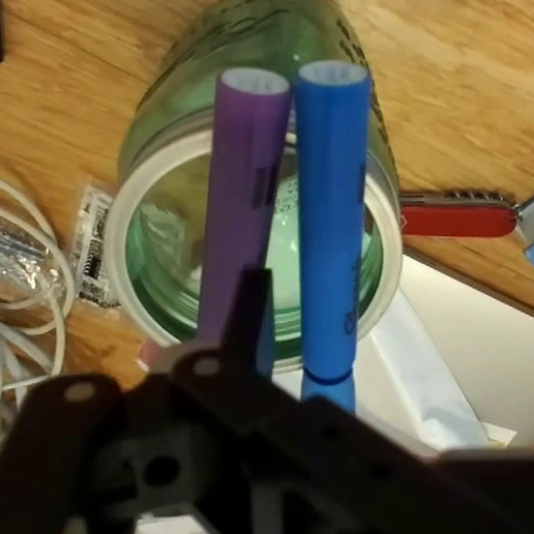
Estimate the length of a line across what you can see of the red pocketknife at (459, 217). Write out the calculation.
Actual size ~ 2.6 cm
Edge pixels: (459, 189), (459, 237)
Apparent size = 237 - 189 = 48 px
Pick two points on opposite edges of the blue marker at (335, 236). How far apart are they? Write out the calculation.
Actual size ~ 1.6 cm
Edge pixels: (299, 235), (362, 237)
Apparent size = sqrt((362 - 299)**2 + (237 - 235)**2) = 63 px
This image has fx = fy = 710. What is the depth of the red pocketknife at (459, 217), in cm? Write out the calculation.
Distance = focal length * actual size / apparent size = 710 * 2.6 / 48 = 38.5 cm
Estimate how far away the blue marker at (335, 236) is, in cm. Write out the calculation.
Distance = focal length * actual size / apparent size = 710 * 1.6 / 63 = 18.0 cm
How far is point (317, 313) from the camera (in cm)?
19.2
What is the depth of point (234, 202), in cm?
17.4
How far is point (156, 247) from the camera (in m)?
0.22
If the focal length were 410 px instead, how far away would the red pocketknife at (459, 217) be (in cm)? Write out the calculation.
Distance = focal length * actual size / apparent size = 410 * 2.6 / 48 = 22.2 cm
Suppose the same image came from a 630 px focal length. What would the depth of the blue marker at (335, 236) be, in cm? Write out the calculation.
Distance = focal length * actual size / apparent size = 630 * 1.6 / 63 = 16.0 cm
